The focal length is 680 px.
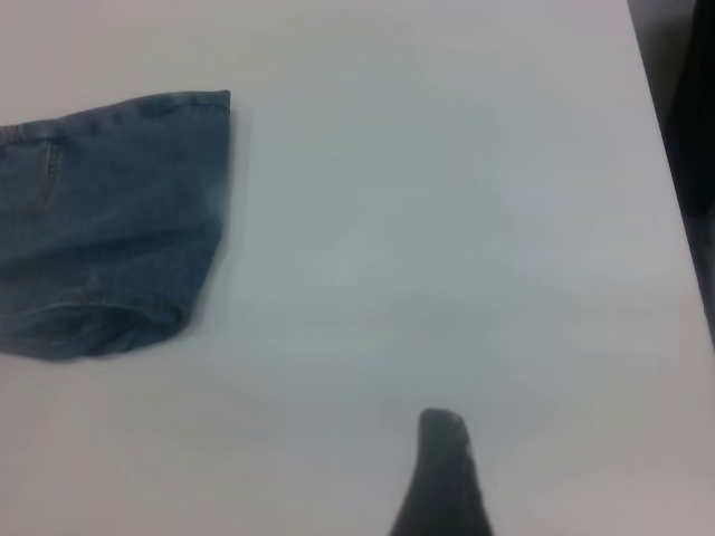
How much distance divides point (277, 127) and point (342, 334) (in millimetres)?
204

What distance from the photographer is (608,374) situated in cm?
43.0

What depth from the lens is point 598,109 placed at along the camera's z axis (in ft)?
1.791

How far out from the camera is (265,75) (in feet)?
1.990

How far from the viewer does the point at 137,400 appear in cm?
44.9

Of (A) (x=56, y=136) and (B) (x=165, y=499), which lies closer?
(B) (x=165, y=499)

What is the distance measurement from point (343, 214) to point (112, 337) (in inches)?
7.39

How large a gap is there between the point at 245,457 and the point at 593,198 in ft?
1.007

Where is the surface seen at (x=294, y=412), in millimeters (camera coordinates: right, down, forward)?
(-36, 89, 435)

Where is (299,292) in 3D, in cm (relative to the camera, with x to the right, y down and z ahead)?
(-3.6, 1.3, 48.4)

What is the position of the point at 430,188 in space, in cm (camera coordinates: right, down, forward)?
(6.1, -6.6, 52.3)

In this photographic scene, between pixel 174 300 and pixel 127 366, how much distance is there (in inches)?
2.14

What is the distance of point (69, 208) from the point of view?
536 mm

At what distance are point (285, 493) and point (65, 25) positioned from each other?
51.8 cm

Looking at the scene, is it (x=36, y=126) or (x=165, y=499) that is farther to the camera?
(x=36, y=126)

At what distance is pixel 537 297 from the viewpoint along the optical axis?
1.521ft

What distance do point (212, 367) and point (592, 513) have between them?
9.84 inches

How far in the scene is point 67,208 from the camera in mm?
536

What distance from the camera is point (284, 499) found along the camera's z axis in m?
0.406

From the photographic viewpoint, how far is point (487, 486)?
40.0cm
